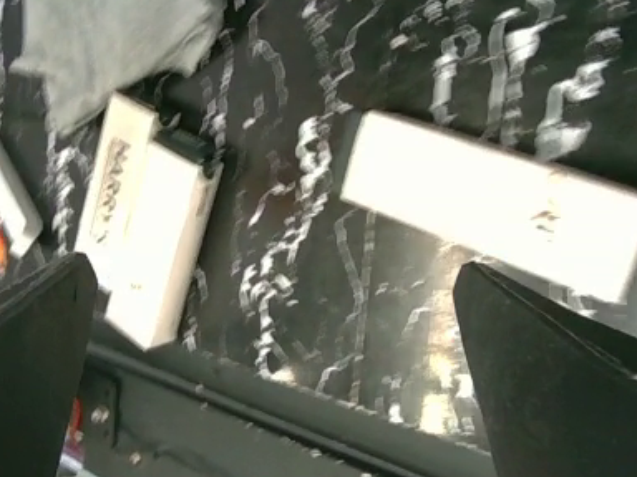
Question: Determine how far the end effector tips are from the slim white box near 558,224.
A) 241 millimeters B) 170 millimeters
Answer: A

